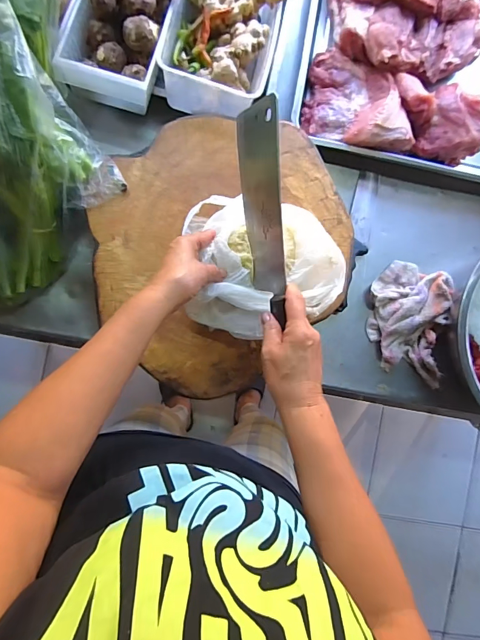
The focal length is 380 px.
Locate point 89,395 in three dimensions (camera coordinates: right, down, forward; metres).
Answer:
(-0.142, 0.071, 0.360)

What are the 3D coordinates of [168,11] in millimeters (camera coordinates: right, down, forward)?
(-106, -453, 561)

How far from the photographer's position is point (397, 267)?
70.5cm

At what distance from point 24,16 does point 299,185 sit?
40.5 cm

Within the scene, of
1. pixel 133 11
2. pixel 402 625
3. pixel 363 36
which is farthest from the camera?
pixel 363 36

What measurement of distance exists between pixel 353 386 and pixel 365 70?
56.8cm

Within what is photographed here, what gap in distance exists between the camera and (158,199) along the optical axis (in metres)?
0.566

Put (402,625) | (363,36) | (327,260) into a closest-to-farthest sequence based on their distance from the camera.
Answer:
(402,625)
(327,260)
(363,36)

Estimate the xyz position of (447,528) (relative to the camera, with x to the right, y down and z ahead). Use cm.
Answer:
(77.9, 78.3, 143.1)

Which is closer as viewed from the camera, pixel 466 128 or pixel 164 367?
pixel 164 367

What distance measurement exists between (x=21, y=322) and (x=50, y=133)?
1.062 ft

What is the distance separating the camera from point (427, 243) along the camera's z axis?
0.725m

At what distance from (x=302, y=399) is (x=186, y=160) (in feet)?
1.278

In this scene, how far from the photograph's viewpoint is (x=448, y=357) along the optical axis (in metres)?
0.694

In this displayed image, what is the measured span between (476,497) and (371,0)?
1.595 metres

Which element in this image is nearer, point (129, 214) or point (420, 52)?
point (129, 214)

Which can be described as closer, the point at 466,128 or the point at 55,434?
the point at 55,434

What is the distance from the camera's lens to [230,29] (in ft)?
1.993

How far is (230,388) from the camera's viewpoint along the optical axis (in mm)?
579

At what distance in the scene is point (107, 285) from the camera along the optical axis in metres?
0.556

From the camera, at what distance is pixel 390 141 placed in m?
0.649

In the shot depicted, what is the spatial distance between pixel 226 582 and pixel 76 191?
0.510 m

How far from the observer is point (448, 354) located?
69.2cm
